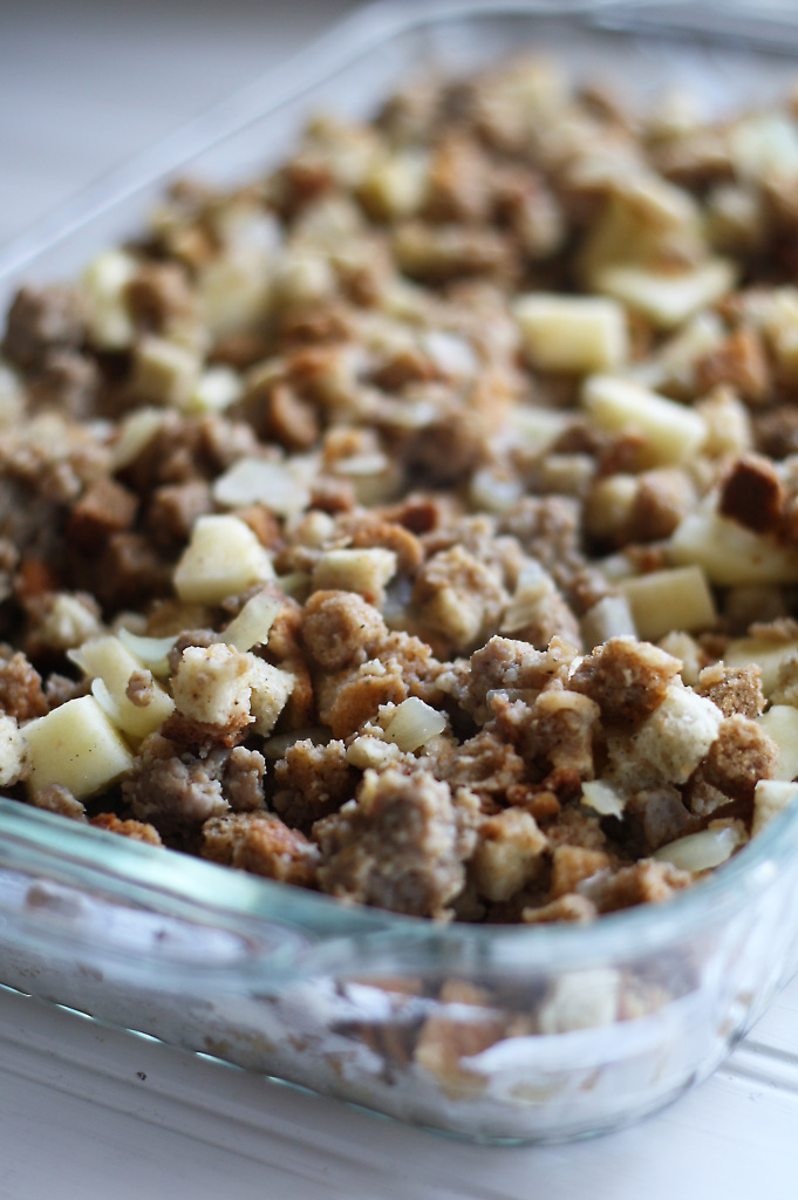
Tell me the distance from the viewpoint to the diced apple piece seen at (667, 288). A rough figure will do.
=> 16 inches
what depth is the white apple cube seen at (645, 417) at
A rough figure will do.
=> 14 inches
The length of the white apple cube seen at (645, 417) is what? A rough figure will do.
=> 1 inch
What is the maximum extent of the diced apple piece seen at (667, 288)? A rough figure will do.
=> 1 inch
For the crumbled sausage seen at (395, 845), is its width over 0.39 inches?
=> yes
